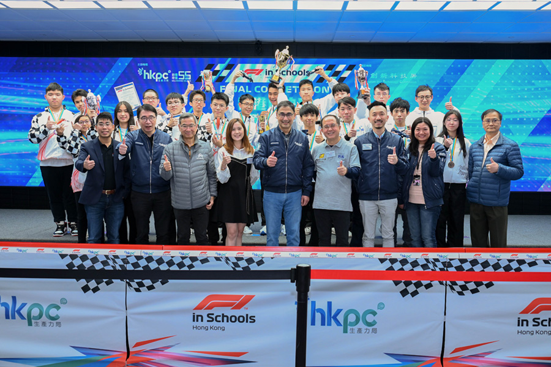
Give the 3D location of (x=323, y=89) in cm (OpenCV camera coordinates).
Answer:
(86, -168, 743)

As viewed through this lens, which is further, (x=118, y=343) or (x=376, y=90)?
(x=376, y=90)

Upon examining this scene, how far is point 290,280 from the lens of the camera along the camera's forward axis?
2.00 metres

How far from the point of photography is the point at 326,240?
12.7ft

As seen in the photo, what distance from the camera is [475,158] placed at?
418 centimetres

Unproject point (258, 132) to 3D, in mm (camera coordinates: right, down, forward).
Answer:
(-211, -636, 5168)

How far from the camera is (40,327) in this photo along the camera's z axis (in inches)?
84.4

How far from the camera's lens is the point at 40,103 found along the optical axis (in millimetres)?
7543

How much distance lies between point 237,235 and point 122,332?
204 cm

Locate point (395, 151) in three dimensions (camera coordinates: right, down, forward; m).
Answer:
(1.12, -0.30, 3.83)

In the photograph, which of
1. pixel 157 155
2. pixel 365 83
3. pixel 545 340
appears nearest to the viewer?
pixel 545 340

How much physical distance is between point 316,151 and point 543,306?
7.61 ft

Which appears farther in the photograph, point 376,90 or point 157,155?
point 376,90

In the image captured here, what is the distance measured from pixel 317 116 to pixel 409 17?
2827mm

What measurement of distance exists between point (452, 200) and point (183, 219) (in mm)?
2763

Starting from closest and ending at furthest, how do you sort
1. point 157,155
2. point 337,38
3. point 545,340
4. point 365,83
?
point 545,340 → point 157,155 → point 365,83 → point 337,38

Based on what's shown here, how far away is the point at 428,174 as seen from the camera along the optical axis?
392 centimetres

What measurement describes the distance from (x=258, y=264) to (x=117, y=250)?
97cm

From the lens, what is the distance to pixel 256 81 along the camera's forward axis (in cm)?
742

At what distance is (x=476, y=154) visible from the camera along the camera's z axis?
4.18 meters

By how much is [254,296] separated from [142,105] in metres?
2.70

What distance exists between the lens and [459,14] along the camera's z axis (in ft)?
19.5

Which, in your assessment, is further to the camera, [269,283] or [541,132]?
[541,132]
